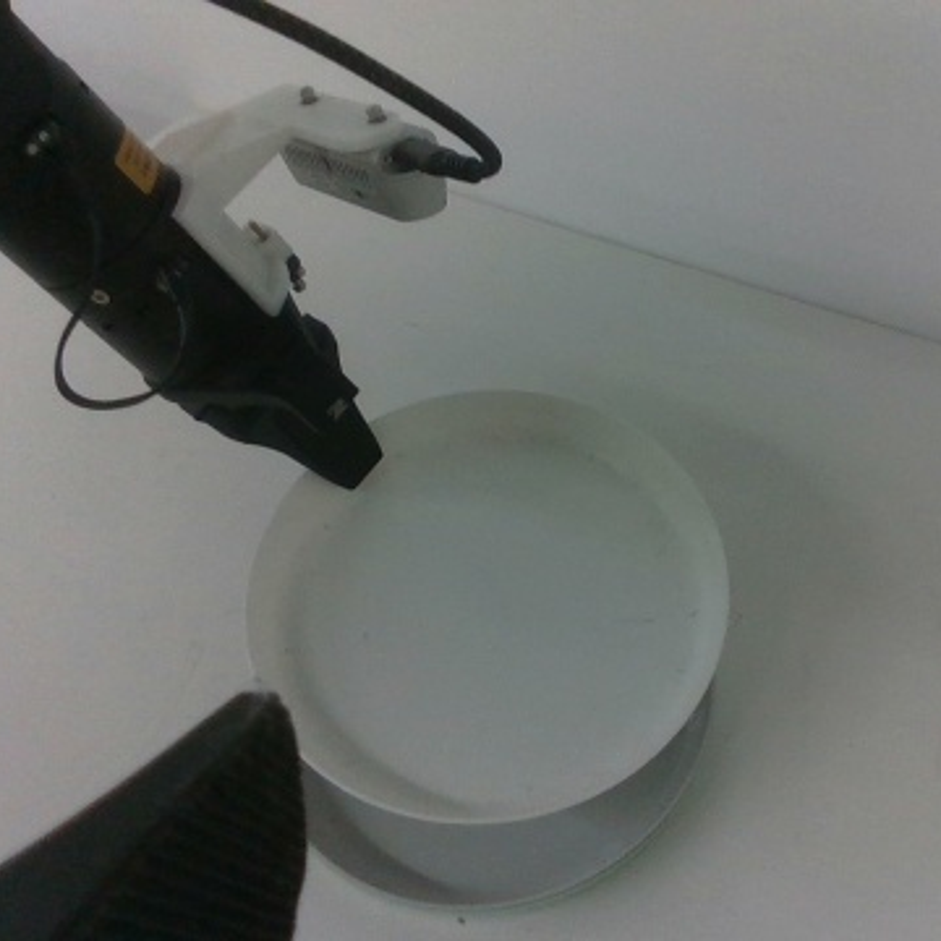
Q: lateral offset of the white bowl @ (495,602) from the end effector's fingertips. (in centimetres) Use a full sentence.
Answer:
For the fingers to line up with the white bowl @ (495,602), the hand should shift 5.3 cm to the left.
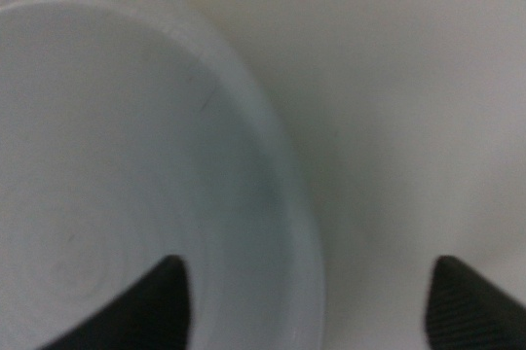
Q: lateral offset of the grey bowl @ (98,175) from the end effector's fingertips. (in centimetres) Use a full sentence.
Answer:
For the fingers to line up with the grey bowl @ (98,175), the hand should shift 7.6 cm to the left.
